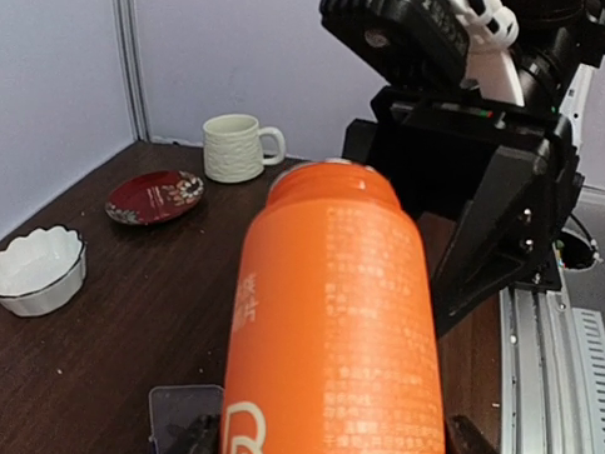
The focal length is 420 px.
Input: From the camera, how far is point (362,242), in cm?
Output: 9.6
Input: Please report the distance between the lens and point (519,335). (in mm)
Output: 388
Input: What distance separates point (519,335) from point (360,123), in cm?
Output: 32.0
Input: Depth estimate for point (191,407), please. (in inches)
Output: 13.4
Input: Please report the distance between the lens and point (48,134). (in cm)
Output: 64.7
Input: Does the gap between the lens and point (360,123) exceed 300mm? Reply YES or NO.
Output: NO
